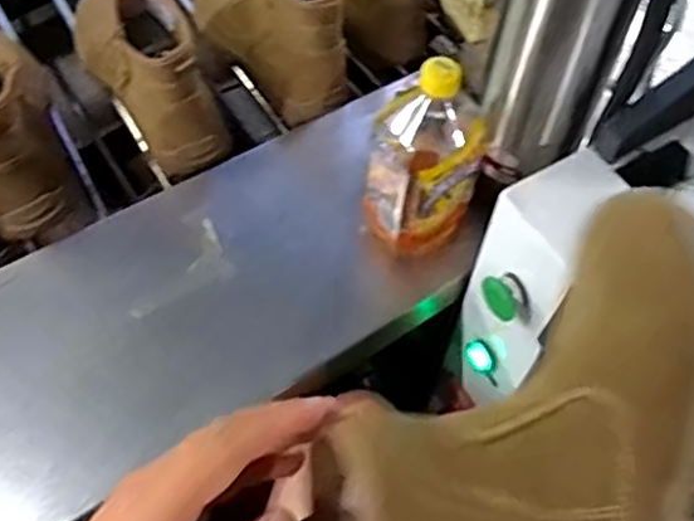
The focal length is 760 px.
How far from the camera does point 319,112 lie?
851 mm

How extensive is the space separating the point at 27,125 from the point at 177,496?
0.492m

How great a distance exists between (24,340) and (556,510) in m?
0.518

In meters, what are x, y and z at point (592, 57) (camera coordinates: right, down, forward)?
(0.201, -0.168, 0.592)

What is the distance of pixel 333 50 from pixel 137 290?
320mm

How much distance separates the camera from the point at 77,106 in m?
1.508

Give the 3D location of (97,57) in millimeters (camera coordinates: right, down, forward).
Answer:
(-282, -234, 839)

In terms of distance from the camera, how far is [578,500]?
0.331 meters

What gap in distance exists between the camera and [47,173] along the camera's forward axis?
0.733 metres

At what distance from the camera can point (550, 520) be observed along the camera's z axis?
0.327 metres

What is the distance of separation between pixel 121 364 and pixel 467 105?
1.257 ft

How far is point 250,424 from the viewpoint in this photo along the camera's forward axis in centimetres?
31.8

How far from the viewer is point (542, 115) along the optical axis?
66.8 centimetres

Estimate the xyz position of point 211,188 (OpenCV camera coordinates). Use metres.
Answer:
(-0.140, -0.081, 0.793)

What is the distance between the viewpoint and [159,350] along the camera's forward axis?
2.261ft

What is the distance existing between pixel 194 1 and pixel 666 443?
0.828 m

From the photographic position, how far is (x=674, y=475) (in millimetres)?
346

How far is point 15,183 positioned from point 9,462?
24.5 centimetres
